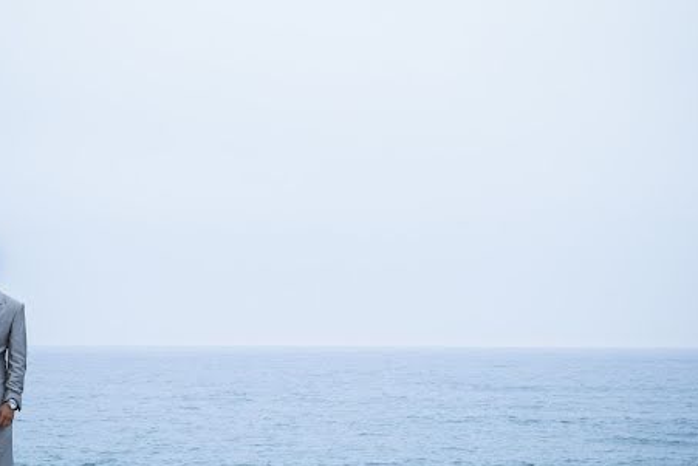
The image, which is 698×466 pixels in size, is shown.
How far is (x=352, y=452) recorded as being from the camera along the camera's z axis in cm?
4404

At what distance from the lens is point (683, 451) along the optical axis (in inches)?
1799

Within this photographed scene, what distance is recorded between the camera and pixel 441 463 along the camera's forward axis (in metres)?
39.9

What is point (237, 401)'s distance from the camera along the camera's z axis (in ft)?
257

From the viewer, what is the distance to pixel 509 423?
5925 centimetres

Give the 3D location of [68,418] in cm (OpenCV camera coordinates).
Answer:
(-1852, 1225, 6050)

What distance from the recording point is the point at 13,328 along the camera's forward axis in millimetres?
8853

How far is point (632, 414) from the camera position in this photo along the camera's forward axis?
65.9 meters

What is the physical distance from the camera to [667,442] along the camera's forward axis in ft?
161

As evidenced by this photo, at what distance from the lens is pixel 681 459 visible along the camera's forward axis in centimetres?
4278
